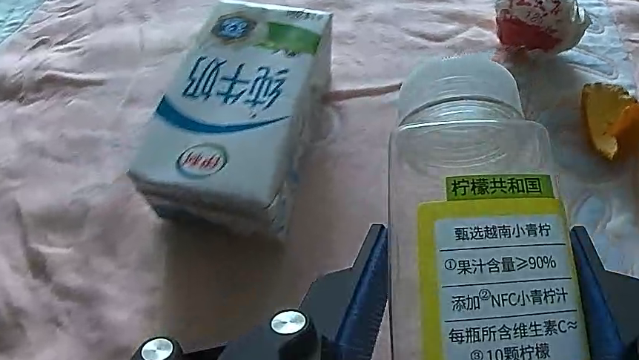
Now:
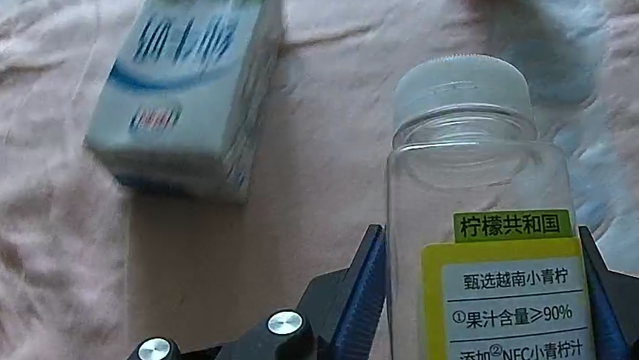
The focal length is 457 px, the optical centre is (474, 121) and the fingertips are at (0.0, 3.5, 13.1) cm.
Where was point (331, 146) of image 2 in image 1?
[370, 200]
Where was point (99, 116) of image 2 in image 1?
[145, 150]
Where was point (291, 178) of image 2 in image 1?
[329, 229]
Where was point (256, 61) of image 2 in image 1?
[303, 112]
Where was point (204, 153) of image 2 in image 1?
[249, 199]
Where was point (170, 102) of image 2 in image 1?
[217, 145]
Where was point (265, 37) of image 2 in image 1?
[312, 88]
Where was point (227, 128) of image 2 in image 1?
[274, 178]
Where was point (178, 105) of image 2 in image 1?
[226, 149]
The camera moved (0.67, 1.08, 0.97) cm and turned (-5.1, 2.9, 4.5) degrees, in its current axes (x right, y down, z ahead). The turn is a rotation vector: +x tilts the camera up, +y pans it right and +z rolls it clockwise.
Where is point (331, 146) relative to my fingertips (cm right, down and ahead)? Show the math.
In image 1: (370, 200)
Lens distortion: too large to triangulate
Depth by eye ≈ 19.4 cm
Right of the camera ≈ -6.3 cm
Down from the camera ≈ 1.1 cm
From the fingertips = (right, down, depth) - fingertips = (-6.3, 1.1, 19.4) - (0.0, 3.5, 13.1) = (-6.3, -2.4, 6.3) cm
Between the fingers? no
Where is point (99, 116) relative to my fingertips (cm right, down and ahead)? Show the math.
In image 1: (145, 150)
Lens distortion: too large to triangulate
Depth by eye ≈ 13.0 cm
Right of the camera ≈ -14.2 cm
Down from the camera ≈ -0.2 cm
From the fingertips = (right, down, depth) - fingertips = (-14.2, -0.2, 13.0) - (0.0, 3.5, 13.1) = (-14.2, -3.7, -0.1) cm
Between the fingers? no
